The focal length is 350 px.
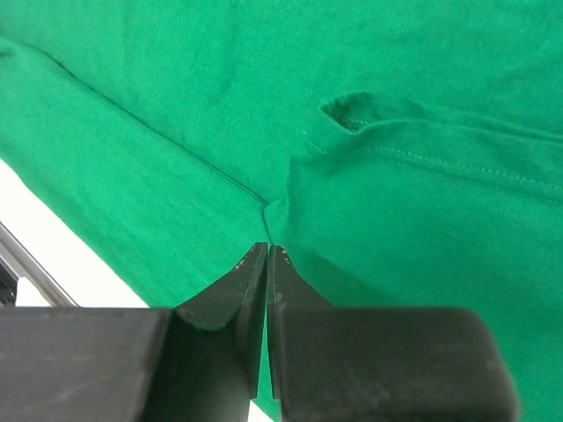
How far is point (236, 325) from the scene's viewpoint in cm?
8.0

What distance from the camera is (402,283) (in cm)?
16.4

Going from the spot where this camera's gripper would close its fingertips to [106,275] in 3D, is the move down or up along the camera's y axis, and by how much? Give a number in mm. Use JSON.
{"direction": "down", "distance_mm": 35}

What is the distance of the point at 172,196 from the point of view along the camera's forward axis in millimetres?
238

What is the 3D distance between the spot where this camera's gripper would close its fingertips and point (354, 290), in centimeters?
5.6

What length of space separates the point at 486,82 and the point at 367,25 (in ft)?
0.190

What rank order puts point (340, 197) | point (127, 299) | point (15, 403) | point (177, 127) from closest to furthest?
point (15, 403)
point (340, 197)
point (177, 127)
point (127, 299)

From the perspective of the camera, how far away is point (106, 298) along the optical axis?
300 millimetres

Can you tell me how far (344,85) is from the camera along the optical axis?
0.543ft

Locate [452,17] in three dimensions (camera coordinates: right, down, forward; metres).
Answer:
(0.069, -0.081, 0.138)

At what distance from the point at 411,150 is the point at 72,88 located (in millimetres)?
274

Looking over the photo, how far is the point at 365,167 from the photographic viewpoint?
166mm

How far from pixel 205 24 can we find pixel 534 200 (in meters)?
0.193

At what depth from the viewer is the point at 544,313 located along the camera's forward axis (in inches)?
5.37

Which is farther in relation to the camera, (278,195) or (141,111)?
(141,111)

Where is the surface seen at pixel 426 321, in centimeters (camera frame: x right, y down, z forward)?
(1.4, 1.0, 3.4)

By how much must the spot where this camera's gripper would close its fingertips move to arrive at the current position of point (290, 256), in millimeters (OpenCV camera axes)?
(11, 6, 43)

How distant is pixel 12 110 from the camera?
0.335 m

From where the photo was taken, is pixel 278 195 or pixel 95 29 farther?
pixel 95 29

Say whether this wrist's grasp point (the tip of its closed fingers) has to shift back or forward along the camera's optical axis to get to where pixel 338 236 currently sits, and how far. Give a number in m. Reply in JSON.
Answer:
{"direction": "forward", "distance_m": 0.029}

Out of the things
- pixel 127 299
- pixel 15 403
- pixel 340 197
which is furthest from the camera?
pixel 127 299

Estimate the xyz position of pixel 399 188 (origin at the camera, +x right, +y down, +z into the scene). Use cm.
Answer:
(5.5, -1.3, 15.9)

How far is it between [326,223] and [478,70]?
95 mm

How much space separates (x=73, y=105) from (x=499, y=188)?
30.9cm

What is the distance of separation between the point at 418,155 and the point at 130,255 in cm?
22.4

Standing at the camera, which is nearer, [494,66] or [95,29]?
[494,66]

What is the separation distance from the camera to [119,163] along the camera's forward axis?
10.32 inches
